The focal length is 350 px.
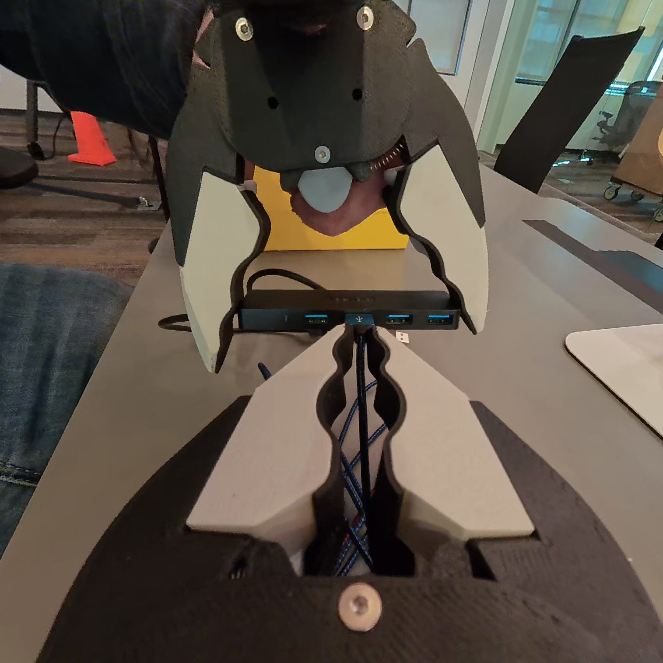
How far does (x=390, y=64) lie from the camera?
13.3 cm

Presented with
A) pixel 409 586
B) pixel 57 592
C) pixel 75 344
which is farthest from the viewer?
pixel 75 344

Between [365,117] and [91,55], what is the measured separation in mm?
198

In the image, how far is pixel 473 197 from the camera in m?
0.152

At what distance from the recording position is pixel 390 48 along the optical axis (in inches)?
5.16

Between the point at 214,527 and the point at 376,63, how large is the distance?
0.151 metres

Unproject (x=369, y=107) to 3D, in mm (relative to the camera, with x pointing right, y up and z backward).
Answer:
(15, 80, -137)

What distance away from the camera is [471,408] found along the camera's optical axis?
87 millimetres

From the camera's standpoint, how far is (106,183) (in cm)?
285.2

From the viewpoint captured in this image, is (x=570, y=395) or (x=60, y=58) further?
(x=570, y=395)

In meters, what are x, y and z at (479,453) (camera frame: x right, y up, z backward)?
(0.033, -0.028, -0.074)

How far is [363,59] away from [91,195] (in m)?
2.991

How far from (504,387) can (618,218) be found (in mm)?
3770

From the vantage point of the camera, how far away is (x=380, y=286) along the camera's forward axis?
0.405 metres

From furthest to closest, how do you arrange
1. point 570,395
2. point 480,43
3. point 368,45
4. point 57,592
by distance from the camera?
point 480,43 → point 570,395 → point 57,592 → point 368,45

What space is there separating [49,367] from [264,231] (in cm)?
25.5

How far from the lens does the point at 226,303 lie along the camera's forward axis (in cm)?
16.6

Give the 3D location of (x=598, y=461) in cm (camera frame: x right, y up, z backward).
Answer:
(18.5, -9.1, -22.0)

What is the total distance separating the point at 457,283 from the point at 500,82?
18.766 feet

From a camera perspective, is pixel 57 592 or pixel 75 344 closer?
pixel 57 592

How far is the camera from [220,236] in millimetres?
156

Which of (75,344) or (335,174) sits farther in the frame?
(75,344)

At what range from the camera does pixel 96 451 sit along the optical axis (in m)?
0.220
